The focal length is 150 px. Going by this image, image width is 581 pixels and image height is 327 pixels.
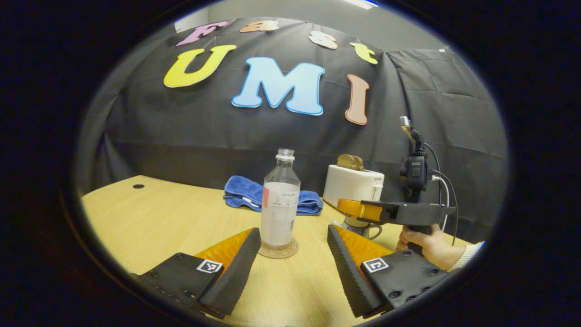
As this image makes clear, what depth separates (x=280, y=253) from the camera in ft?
0.763

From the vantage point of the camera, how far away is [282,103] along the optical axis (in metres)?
0.538

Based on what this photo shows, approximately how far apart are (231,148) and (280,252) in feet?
1.453

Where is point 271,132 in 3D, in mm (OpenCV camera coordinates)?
(-75, -150, 544)

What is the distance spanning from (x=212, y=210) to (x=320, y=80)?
28.96 inches

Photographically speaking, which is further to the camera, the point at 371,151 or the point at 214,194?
the point at 371,151

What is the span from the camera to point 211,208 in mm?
376

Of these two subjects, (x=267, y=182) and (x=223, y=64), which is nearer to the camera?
(x=267, y=182)

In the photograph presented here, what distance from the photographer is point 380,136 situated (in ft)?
2.109

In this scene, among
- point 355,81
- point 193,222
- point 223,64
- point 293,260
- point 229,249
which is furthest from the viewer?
point 355,81

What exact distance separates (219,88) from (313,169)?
0.566 meters

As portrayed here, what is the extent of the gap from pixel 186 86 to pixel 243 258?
0.749m

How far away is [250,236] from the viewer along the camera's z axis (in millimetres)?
118

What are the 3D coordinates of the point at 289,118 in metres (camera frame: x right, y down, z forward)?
(-0.005, -0.219, 0.552)

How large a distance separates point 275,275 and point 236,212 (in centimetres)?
26.0

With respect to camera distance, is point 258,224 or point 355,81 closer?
point 258,224

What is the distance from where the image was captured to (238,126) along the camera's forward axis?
51.4 centimetres

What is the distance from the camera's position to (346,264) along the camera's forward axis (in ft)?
0.235

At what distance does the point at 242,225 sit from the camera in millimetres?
324

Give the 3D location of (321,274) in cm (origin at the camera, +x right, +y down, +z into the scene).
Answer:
(5.2, 21.1, 17.8)

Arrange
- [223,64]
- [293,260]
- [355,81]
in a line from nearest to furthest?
[293,260], [223,64], [355,81]

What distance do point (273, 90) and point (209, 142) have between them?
0.352 metres

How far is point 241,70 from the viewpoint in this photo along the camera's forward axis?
1.572 ft
